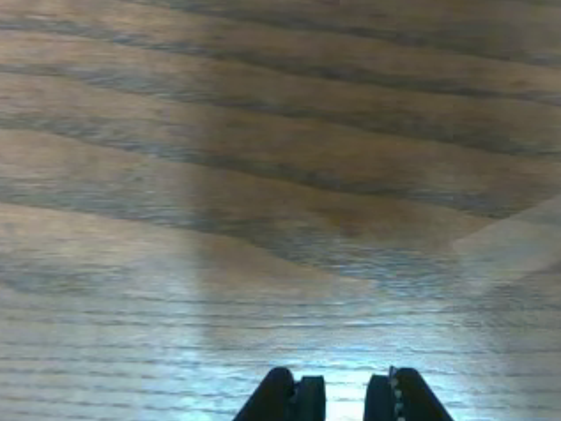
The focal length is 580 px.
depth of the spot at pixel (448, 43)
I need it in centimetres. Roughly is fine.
12 centimetres or so.

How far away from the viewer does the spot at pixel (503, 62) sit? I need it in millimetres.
Close to 124 millimetres.

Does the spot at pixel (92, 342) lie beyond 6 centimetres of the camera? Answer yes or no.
Yes.

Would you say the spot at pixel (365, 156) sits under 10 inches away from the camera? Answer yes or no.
Yes.

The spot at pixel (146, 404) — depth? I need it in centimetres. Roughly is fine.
The depth is 14 centimetres.

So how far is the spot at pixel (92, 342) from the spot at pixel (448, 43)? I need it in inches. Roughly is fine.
Somewhere around 4 inches.

